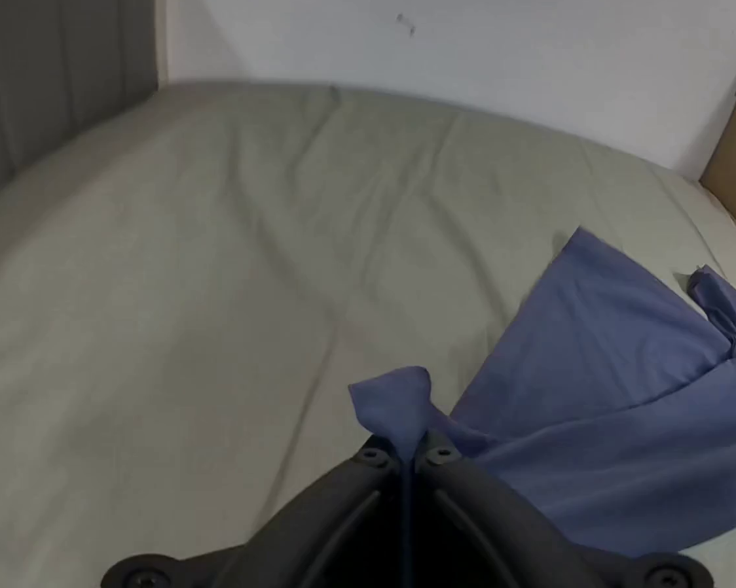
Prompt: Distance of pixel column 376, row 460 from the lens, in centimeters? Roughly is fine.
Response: 9 centimeters

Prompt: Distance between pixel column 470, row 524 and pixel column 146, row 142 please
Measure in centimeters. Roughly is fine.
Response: 59 centimeters

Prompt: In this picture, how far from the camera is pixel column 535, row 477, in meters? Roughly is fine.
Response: 0.18 meters

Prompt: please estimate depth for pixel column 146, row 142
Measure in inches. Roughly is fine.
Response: 18 inches

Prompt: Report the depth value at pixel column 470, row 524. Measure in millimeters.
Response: 64 millimeters

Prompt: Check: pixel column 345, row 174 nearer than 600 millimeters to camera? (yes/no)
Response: Yes

